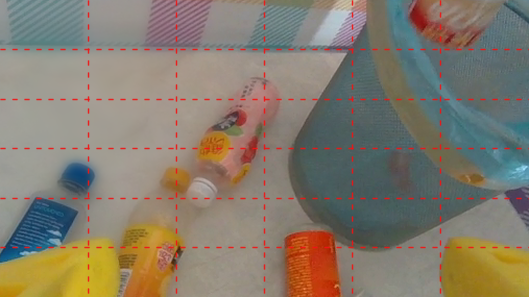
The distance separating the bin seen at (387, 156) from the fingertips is 327 mm.
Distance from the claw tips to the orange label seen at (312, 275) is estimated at 367 mm.
